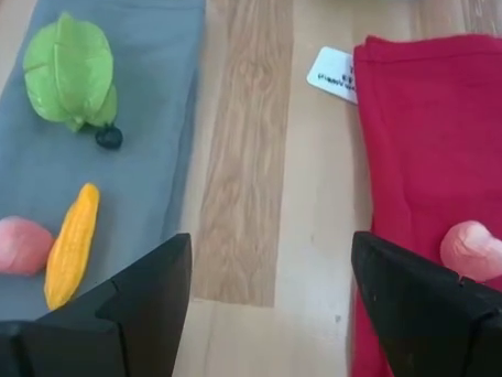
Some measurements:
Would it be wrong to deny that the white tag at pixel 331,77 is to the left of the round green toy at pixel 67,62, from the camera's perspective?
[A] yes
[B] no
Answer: B
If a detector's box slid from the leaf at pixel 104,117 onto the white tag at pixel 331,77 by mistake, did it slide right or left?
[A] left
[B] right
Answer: B
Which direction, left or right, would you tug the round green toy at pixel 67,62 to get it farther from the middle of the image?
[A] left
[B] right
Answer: A
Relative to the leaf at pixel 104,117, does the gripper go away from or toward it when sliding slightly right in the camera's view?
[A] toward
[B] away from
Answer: B
